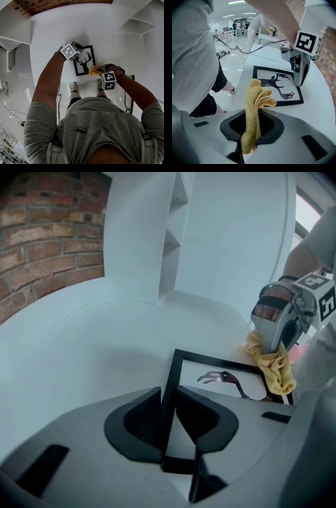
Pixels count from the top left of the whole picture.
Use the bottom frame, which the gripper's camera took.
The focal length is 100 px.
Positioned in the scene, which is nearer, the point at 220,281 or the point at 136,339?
the point at 136,339

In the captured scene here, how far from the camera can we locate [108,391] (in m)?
0.099

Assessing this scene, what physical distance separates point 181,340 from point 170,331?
0.034 metres

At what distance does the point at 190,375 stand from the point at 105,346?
5.71 inches

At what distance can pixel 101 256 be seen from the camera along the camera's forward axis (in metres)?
0.308

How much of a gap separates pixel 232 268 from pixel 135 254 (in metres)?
0.478

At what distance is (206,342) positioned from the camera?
19.8 cm

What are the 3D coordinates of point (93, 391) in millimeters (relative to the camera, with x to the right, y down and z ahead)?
(-90, 63, 94)

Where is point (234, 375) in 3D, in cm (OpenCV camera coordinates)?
(10.7, 5.8, 13.7)

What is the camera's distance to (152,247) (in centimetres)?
22.3

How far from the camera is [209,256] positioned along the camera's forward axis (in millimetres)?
395

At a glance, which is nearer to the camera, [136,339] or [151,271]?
[136,339]

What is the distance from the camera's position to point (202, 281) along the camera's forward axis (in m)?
0.473

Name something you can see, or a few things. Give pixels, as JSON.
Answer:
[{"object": "brick wall", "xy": [15, 264]}]

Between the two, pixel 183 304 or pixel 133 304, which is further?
pixel 183 304

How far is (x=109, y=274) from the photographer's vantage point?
29.9cm

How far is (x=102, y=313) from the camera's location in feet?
0.784

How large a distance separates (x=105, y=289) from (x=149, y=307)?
0.216m
